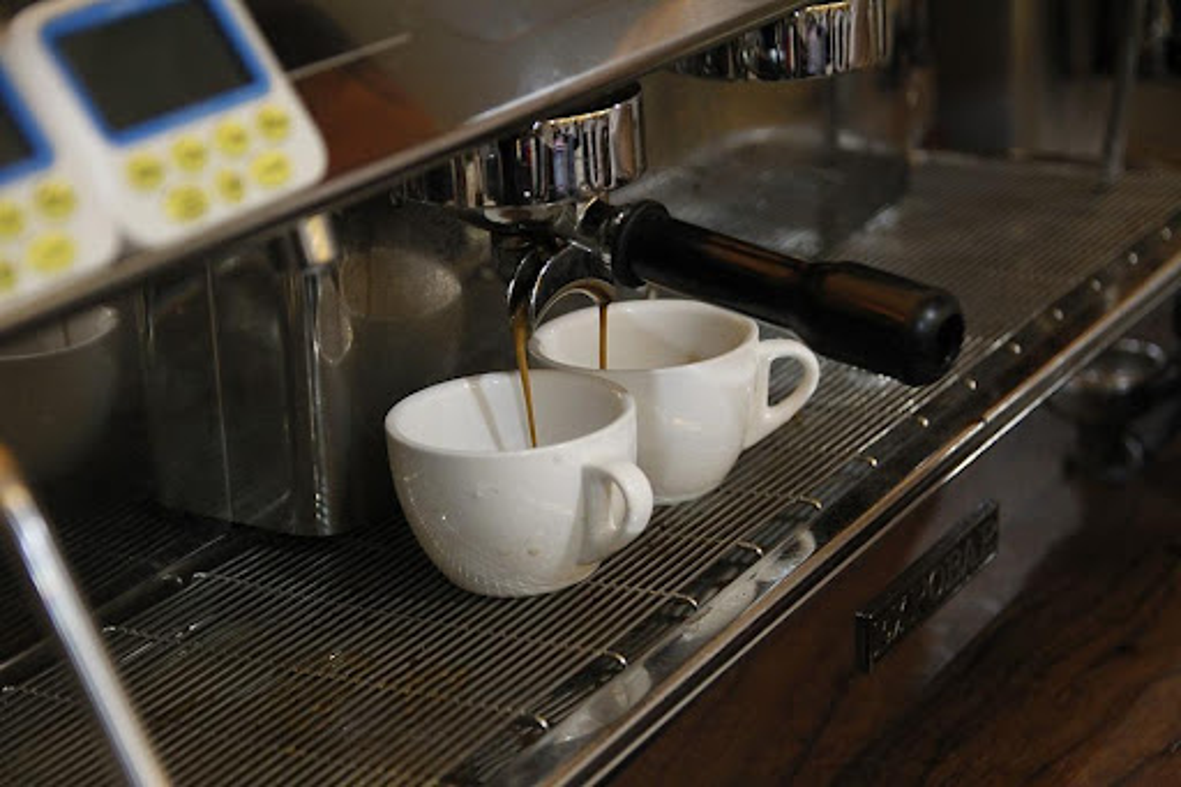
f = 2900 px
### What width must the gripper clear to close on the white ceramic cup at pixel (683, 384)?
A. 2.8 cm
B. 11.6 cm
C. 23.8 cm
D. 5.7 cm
D

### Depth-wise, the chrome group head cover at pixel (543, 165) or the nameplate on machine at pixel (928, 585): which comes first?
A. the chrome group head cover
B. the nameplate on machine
A

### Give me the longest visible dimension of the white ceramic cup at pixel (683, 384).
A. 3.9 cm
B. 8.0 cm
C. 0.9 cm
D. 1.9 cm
B

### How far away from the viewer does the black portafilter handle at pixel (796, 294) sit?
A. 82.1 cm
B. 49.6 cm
A

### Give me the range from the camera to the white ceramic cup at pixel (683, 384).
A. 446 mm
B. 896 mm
B

